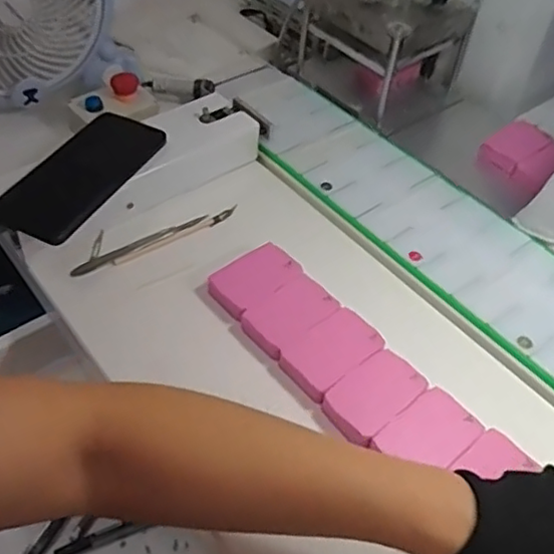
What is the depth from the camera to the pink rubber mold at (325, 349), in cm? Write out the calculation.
Edge pixels: (294, 381), (364, 321)
Actual size parallel to the image plane ≈ 7.0 cm
Size in pixels = √((364 - 294)² + (381 - 321)²) = 92 px
Focal length ≈ 650 px
Depth = focal length · actual size / size in pixels = 650 · 7.0 / 92 = 49.5 cm
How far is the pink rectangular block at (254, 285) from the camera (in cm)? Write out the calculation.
Edge pixels: (217, 303), (284, 251)
Actual size parallel to the image plane ≈ 7.1 cm
Size in pixels = √((284 - 217)² + (303 - 251)²) = 85 px
Depth = focal length · actual size / size in pixels = 650 · 7.1 / 85 = 54.3 cm
